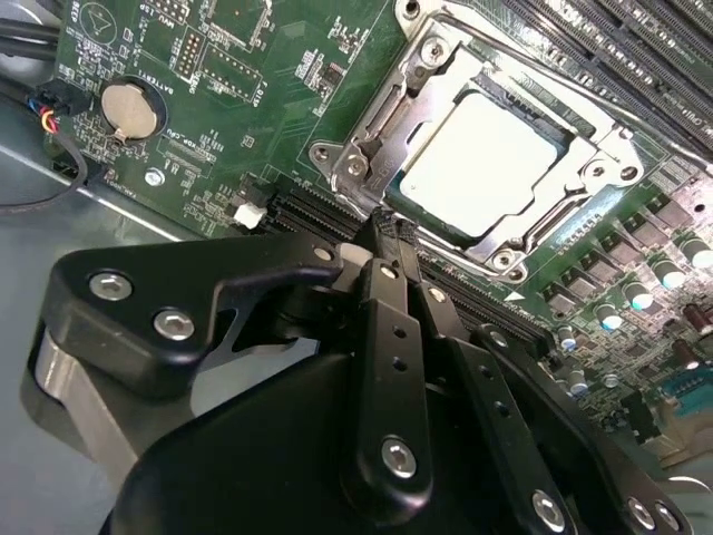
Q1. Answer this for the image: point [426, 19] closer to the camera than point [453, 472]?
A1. no

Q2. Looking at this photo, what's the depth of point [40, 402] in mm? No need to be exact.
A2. 77 mm

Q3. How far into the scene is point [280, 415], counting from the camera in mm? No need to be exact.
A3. 69 mm

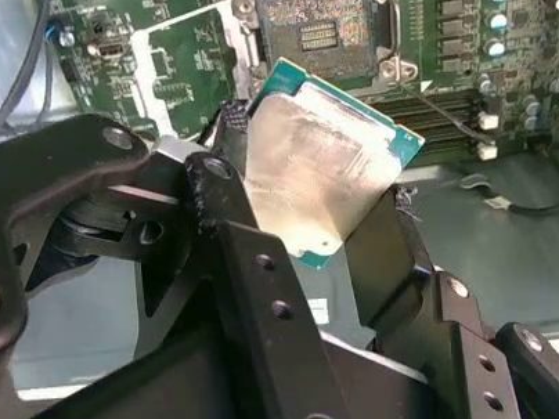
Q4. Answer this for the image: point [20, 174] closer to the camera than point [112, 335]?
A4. yes

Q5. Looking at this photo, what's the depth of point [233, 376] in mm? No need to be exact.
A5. 72 mm

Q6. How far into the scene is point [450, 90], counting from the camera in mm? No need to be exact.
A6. 309 mm

